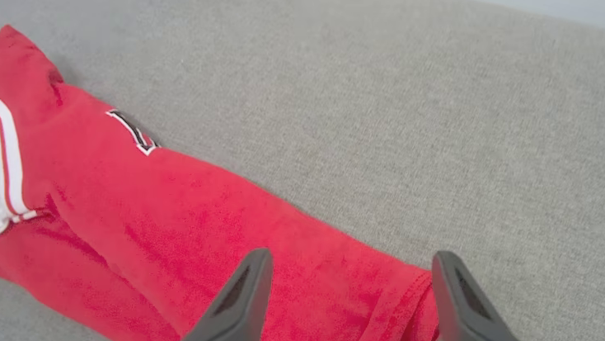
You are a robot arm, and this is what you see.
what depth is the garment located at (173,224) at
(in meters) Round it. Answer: approximately 0.25 meters
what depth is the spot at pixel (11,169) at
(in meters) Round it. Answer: approximately 0.30 meters
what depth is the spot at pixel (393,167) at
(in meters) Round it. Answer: approximately 0.27 meters
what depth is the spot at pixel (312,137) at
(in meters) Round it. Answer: approximately 0.30 meters
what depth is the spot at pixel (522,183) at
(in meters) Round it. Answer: approximately 0.25 meters
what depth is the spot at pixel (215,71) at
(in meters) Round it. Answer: approximately 0.37 meters
